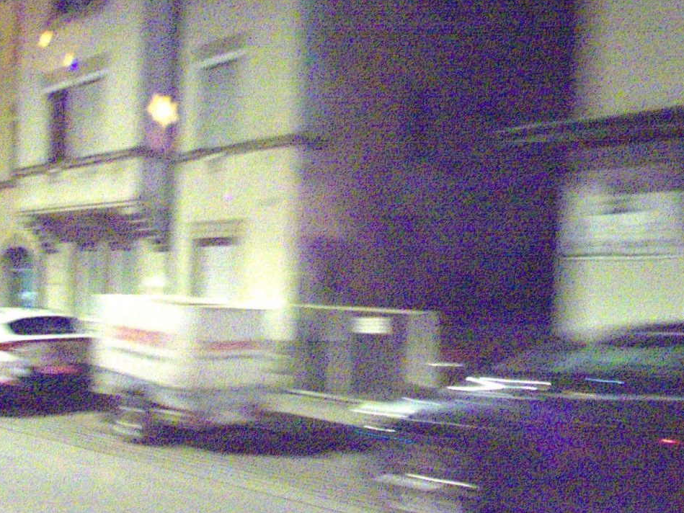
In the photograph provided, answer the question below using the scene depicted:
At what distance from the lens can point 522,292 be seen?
17.6 meters

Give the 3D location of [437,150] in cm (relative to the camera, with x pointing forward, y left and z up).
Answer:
(1432, -187, 203)

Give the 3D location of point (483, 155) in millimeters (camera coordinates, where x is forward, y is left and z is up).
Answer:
(16376, -3187, 2211)

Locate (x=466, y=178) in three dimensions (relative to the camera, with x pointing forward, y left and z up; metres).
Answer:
(15.82, -2.72, 1.66)

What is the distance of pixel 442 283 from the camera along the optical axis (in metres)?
15.5

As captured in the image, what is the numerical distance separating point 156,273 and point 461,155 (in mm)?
6873

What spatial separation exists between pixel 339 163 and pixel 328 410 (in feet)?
13.9

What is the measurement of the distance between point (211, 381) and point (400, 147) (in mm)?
7038

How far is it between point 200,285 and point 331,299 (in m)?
2.66

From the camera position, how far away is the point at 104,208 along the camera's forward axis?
1392 centimetres

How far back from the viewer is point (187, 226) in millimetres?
13479

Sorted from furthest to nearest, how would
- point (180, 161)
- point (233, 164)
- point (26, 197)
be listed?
1. point (26, 197)
2. point (180, 161)
3. point (233, 164)

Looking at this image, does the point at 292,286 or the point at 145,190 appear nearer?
the point at 292,286

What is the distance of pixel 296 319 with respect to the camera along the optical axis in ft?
38.1

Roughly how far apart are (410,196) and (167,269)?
15.8 ft

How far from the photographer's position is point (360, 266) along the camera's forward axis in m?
13.0

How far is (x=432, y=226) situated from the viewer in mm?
14223

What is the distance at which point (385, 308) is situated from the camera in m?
13.6

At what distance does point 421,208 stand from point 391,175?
1.13m

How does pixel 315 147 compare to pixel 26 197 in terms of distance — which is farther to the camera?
pixel 26 197

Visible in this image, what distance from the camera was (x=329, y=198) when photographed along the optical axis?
12252mm

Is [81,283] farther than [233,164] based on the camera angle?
Yes

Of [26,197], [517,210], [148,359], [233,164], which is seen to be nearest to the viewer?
[148,359]
